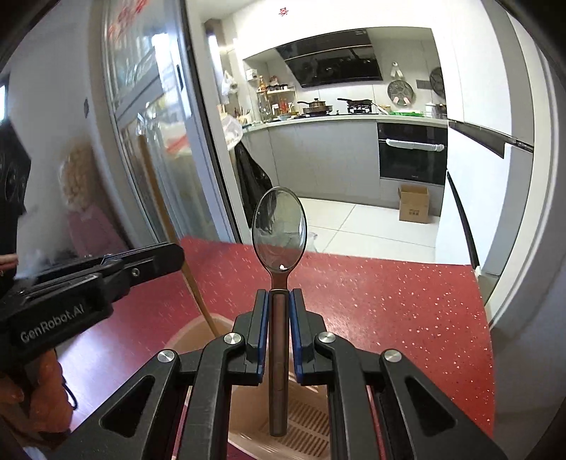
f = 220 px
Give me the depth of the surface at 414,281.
That's 0.32 meters.
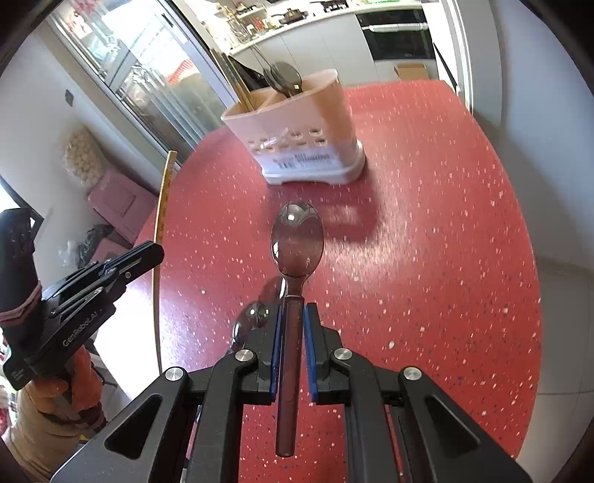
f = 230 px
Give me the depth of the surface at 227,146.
That's 0.52 meters.
